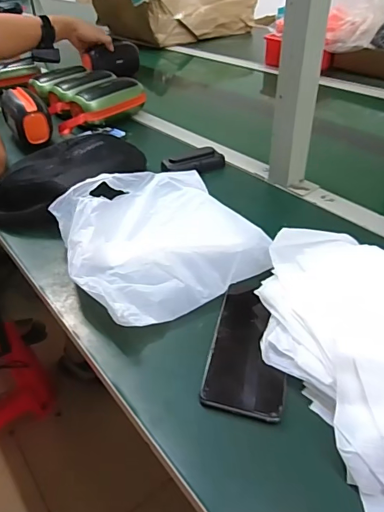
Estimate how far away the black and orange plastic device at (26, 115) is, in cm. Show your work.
Opposite edges: (14, 87), (40, 148)
True span: about 13.6 cm
Apparent span = sqrt((40 - 14)^2 + (148 - 87)^2) = 66 px
Focal length: about 420 px
Depth = focal length * true span / apparent span = 420 * 13.6 / 66 = 86.5 cm
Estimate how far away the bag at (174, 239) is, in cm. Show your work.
Opposite edges: (63, 243), (270, 243)
True span: about 26.7 cm
Apparent span = 270 - 63 = 207 px
Depth = focal length * true span / apparent span = 420 * 26.7 / 207 = 54.2 cm
